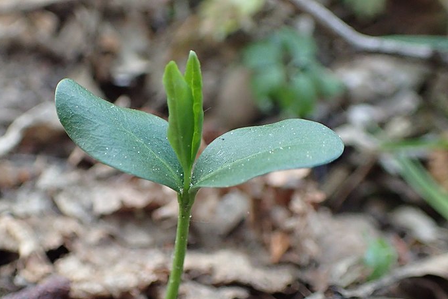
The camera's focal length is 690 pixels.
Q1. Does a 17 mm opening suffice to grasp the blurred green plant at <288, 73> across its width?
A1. no

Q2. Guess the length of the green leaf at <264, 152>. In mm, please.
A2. ~25 mm

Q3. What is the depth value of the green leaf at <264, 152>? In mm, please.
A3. ~118 mm

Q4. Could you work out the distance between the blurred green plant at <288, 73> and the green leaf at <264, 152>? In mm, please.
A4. ~152 mm

